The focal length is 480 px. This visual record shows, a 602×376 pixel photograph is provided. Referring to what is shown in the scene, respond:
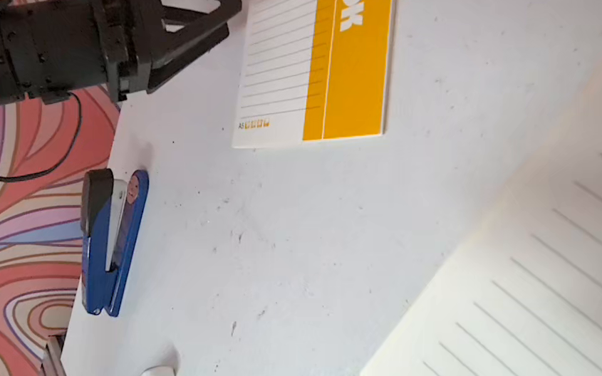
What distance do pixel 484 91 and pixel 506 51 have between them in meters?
0.02

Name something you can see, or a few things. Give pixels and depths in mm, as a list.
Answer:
- blue stapler (122, 246): 495 mm

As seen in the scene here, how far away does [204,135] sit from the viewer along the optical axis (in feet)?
1.40

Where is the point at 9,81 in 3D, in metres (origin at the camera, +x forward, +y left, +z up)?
(0.298, 0.194, 0.066)

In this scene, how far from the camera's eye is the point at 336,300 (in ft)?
0.95

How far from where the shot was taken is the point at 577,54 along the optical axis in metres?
0.21

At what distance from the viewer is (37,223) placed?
0.61 metres

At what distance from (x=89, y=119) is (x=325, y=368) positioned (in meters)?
0.48

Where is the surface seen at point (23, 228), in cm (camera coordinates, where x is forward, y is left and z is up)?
(60.4, 37.0, -5.0)

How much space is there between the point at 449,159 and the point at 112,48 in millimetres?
219

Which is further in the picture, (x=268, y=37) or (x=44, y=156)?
(x=44, y=156)

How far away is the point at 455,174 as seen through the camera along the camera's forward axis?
24.7 centimetres

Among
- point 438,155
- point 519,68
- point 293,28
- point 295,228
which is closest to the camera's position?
point 519,68

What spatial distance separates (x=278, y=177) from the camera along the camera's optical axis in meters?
0.35

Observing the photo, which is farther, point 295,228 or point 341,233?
point 295,228

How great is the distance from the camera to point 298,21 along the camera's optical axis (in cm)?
35.3

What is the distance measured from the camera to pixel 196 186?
426mm

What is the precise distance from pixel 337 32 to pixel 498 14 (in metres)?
0.11
